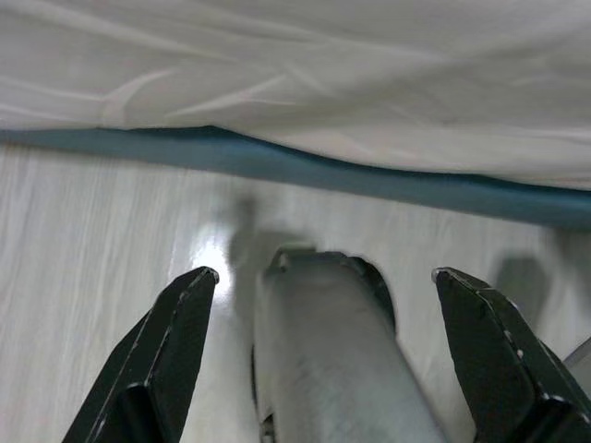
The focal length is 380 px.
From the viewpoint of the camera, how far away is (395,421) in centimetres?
12.2

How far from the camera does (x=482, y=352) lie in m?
0.086

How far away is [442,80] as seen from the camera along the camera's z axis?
17.9cm

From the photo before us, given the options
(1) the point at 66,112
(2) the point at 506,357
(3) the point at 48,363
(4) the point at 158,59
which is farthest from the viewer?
(3) the point at 48,363

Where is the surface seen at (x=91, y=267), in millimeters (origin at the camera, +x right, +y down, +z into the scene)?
(-274, 61, 498)

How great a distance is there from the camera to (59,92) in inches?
9.37

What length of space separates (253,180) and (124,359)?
469 millimetres

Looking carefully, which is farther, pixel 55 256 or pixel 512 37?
pixel 55 256

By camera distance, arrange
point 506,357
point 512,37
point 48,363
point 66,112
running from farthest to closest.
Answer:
point 48,363 > point 66,112 > point 512,37 > point 506,357

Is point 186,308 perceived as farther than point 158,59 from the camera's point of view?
No

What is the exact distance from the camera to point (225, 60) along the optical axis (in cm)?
18.4

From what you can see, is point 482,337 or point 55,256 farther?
point 55,256

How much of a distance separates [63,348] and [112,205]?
19.5 centimetres

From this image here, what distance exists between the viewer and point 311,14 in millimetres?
150

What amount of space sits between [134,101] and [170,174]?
295mm

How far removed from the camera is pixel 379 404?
0.412 ft

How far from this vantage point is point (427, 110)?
209 millimetres

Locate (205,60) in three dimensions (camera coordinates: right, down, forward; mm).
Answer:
(-46, -80, 186)

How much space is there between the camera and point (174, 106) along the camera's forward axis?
235 mm

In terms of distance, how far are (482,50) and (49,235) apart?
1.750 ft

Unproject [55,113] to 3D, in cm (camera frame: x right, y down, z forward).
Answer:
(-16.6, -7.5, 25.7)

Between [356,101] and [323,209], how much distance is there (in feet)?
1.103

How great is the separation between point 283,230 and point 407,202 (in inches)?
7.10
